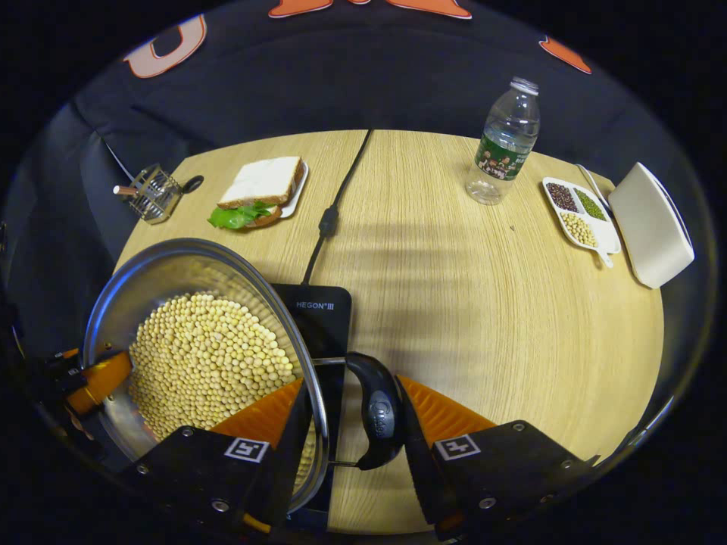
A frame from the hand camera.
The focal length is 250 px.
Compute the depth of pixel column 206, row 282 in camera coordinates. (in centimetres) The camera is 18.3 centimetres from pixel column 206, row 282.
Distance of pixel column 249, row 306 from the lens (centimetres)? The depth is 18.3 centimetres.
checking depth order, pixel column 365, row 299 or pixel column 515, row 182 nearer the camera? Pixel column 365, row 299 is closest.
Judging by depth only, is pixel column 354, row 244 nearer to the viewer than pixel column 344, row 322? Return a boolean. False
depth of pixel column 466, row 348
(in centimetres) 23.0 centimetres.
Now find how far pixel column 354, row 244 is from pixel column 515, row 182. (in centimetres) It's about 31.8 centimetres.
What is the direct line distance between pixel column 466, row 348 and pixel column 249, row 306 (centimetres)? ~21.7 centimetres
